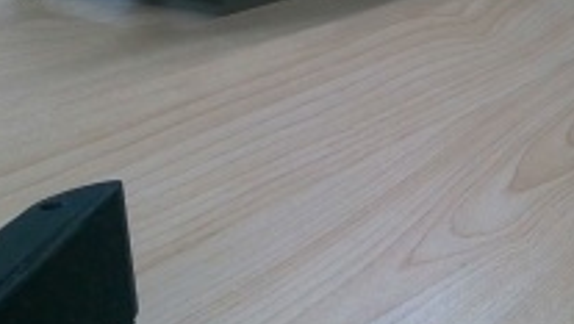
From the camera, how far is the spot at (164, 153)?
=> 301 millimetres
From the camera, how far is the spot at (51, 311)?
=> 75 millimetres
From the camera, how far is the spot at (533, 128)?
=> 335 millimetres
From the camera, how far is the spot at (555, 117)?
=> 346 millimetres
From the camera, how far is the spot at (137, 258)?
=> 253 millimetres
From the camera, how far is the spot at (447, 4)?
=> 442 millimetres
